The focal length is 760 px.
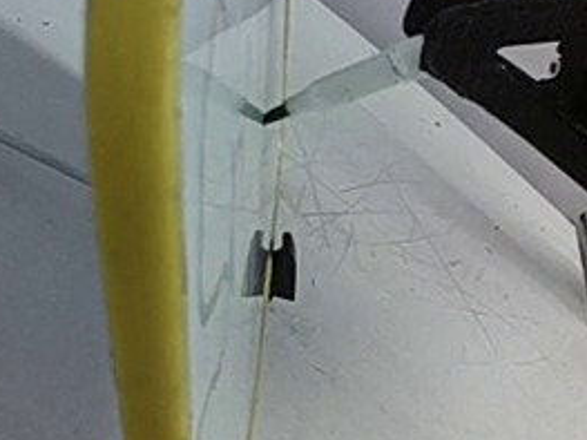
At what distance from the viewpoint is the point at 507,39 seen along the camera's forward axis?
174mm

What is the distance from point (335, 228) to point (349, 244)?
1.3 cm

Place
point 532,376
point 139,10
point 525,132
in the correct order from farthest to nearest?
point 532,376
point 525,132
point 139,10

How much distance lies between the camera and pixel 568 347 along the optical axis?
0.562 m

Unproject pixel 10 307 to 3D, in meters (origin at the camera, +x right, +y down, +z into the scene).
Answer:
(-0.102, 0.033, 0.262)

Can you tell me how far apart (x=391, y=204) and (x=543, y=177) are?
410 mm

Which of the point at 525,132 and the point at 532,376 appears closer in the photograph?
the point at 525,132

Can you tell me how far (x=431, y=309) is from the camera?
0.464 metres

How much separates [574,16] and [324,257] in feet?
0.884

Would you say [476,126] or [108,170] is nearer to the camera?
[108,170]

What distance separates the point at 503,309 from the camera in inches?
20.97

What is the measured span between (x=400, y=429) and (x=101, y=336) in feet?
0.522

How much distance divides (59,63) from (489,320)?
1.057ft

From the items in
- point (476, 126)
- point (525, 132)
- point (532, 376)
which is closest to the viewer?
point (525, 132)

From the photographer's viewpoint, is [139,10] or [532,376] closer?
[139,10]

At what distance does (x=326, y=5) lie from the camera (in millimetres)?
797

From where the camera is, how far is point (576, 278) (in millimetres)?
688

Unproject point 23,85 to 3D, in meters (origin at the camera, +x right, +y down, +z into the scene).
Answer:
(-0.133, -0.065, 0.355)

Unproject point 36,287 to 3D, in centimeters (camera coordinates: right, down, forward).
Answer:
(-9.7, 2.7, 27.8)

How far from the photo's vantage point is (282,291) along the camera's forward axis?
1.209 feet

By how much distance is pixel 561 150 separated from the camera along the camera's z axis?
0.623ft

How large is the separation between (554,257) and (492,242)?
0.117 m

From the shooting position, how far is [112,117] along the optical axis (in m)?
0.049
